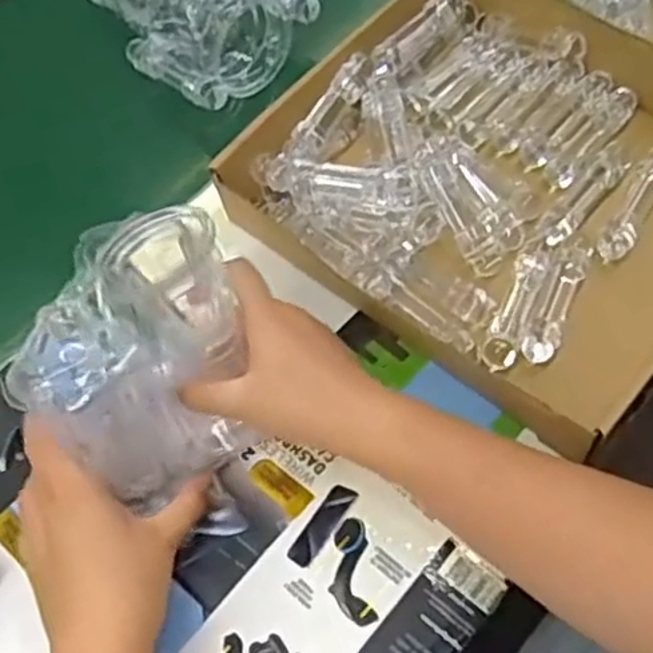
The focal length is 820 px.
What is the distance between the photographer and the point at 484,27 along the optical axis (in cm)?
62.9

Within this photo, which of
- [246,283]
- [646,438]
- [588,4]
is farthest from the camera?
[646,438]

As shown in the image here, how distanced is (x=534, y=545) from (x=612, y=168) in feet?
0.985

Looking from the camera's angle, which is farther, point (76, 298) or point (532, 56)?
point (532, 56)

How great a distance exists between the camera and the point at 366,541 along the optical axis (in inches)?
18.82

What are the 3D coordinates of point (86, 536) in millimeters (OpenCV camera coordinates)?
(-123, 108, 433)

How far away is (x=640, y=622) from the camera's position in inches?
14.92

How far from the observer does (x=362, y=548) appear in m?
0.476

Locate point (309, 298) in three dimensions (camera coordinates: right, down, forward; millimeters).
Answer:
(-11, -19, 575)

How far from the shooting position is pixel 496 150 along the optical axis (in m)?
0.597

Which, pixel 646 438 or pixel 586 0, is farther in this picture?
pixel 646 438

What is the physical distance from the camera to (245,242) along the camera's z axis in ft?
1.927

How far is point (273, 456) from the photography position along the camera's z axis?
510 millimetres

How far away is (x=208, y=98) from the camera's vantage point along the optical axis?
615mm

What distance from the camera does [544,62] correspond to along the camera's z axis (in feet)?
2.021

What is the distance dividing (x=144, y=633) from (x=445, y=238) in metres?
0.314

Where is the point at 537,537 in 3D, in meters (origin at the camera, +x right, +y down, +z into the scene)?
(0.105, 0.104, 0.398)

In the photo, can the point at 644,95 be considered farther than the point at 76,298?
Yes

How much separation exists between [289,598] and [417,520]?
8.6cm

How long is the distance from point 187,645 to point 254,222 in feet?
0.867

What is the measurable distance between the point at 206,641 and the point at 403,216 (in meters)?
0.291

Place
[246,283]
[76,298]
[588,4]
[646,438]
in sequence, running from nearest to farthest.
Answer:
[76,298], [246,283], [588,4], [646,438]

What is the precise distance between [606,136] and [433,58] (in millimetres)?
146
